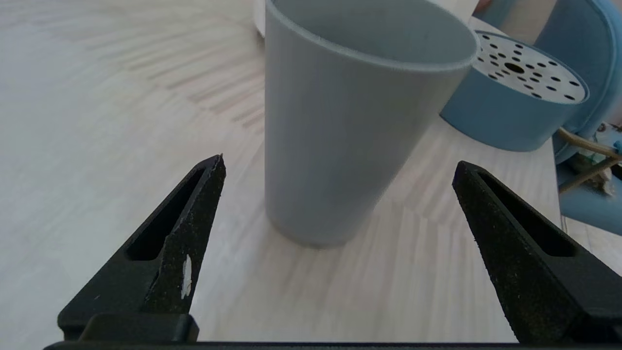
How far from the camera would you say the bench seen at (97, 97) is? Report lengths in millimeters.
It's 249 mm away.
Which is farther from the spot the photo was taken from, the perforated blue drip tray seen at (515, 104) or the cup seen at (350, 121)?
My answer is the perforated blue drip tray.
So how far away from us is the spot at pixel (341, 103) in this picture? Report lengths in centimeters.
Looks like 10.9 cm.
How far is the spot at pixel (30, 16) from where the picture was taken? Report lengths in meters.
The camera is 0.315 m from the spot at pixel (30, 16).
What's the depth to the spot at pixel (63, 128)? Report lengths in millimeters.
About 221 mm.
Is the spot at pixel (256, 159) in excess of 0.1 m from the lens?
yes
